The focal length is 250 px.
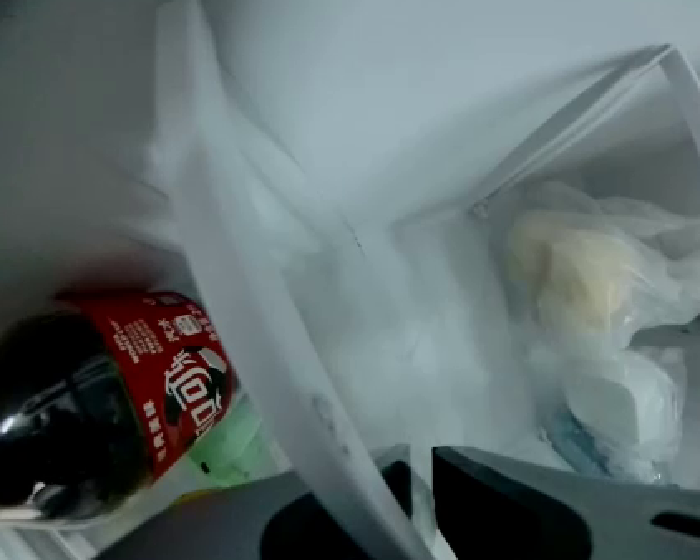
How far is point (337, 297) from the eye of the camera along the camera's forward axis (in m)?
0.33

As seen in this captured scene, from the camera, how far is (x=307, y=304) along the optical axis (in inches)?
12.92

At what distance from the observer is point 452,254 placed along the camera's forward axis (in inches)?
12.27

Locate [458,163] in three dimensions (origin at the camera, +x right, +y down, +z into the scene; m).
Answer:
(0.076, -0.091, 0.173)

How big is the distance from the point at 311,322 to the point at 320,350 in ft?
0.13

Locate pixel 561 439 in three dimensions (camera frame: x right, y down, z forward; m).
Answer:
(0.291, 0.222, 0.223)

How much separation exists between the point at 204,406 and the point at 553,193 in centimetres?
37.7

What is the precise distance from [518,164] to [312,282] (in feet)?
0.85

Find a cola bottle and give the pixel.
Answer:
[73,423]

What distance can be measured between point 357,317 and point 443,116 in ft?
0.82

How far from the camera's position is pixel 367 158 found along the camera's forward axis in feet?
0.45

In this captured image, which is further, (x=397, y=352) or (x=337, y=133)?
(x=397, y=352)

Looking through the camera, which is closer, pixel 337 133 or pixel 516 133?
pixel 337 133

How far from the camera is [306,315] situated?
0.33m

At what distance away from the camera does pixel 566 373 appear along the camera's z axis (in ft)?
0.64

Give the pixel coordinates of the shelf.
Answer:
[264, 307]

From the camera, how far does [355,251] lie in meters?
0.32

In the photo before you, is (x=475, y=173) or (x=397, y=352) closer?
(x=475, y=173)

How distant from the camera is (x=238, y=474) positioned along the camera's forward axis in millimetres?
189
